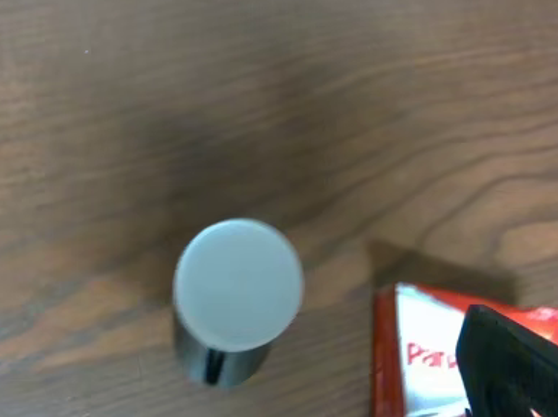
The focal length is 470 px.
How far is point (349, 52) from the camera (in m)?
0.27
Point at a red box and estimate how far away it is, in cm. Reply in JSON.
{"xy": [418, 387], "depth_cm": 17.6}
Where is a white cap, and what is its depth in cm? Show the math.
Location: (237, 289)
Endpoints: (238, 220), (238, 351)
Apparent span = 351 - 220 = 131 px
Real span ≈ 3.0 cm
Depth = focal length × real span / apparent span = 470 × 3.0 / 131 = 10.8 cm
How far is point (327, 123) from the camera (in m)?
0.25
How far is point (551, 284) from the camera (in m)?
0.23
